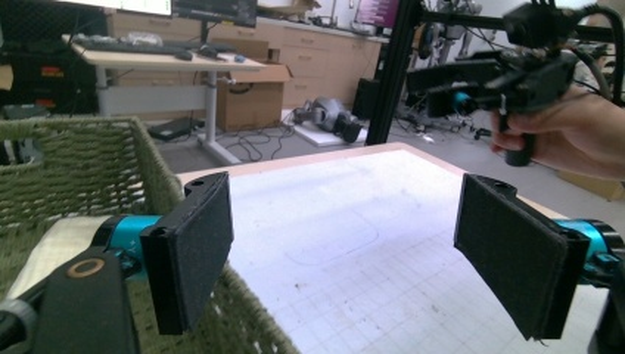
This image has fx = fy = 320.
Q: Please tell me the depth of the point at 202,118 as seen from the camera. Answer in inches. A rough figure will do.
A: 95 inches
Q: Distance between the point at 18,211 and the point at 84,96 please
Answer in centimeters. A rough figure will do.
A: 259 centimeters
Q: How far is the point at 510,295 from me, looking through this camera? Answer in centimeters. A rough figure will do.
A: 8 centimeters
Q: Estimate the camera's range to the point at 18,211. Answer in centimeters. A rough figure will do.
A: 32 centimeters
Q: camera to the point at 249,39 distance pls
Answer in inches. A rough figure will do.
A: 105 inches
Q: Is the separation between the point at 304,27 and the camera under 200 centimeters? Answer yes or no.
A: No
